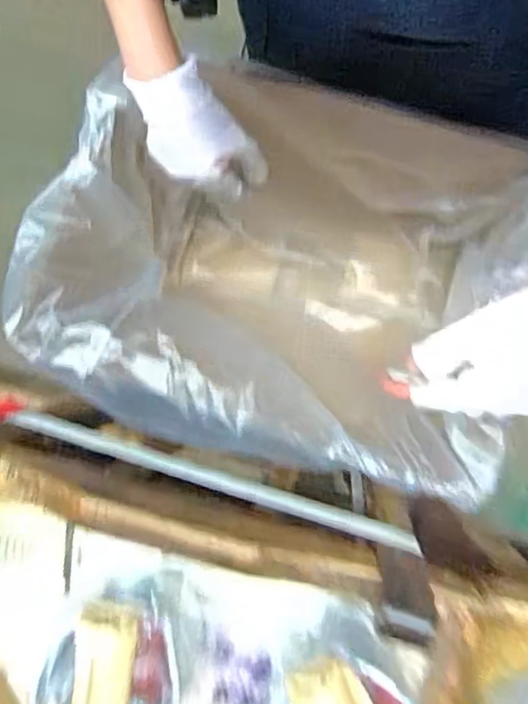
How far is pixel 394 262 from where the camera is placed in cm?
78.3

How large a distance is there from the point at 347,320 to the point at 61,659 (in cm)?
50.4

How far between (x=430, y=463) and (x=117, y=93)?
480 millimetres

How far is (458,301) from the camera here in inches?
26.33

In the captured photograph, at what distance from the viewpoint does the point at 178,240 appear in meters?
0.819

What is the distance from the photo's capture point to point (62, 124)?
1.738 meters

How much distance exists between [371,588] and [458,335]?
0.170 m

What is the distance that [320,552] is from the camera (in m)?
0.382

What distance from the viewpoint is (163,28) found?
1.320 feet

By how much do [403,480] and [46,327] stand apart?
14.39 inches

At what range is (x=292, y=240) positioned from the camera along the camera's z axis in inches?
31.40

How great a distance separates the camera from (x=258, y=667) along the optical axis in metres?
0.468

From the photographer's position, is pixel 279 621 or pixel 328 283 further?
pixel 328 283

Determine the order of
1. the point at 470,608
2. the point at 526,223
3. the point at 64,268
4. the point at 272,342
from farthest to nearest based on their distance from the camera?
the point at 272,342 > the point at 64,268 > the point at 526,223 > the point at 470,608

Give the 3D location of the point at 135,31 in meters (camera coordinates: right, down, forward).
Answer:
(-0.100, -0.248, 0.400)

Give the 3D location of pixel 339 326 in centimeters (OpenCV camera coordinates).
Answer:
(10.8, -3.9, 77.3)

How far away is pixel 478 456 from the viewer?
50.7 cm

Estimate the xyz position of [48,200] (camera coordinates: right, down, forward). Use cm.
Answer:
(-21.2, -15.2, 54.5)

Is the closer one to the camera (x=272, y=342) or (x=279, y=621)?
(x=279, y=621)

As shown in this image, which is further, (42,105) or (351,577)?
(42,105)

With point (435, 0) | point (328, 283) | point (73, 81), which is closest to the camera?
point (435, 0)

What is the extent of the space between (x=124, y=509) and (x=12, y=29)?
176.8 cm

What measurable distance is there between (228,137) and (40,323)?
259mm
